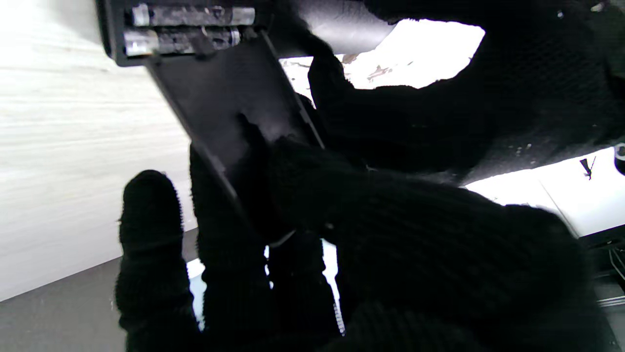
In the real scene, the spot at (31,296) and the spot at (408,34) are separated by 49.0 centimeters, point to point.
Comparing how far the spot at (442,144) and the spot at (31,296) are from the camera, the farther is the spot at (31,296).
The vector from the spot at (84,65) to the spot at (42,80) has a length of 1.5 centimeters.
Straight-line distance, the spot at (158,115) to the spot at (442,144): 14.4 centimeters.
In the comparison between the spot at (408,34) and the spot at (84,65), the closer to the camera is the spot at (84,65).
